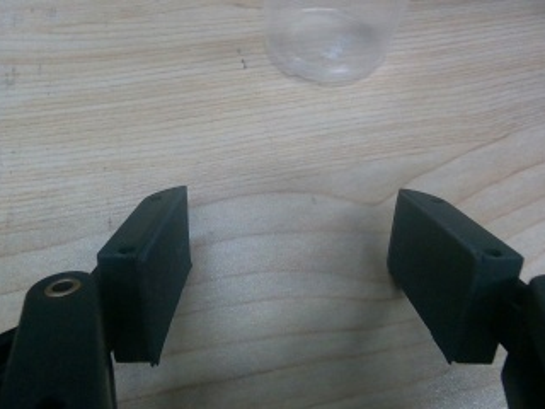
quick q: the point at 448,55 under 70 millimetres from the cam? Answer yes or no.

No.

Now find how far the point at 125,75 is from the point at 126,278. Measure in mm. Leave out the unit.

104

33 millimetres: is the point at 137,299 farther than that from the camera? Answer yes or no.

Yes.

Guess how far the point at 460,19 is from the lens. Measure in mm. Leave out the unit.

166

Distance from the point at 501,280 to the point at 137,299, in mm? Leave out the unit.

64

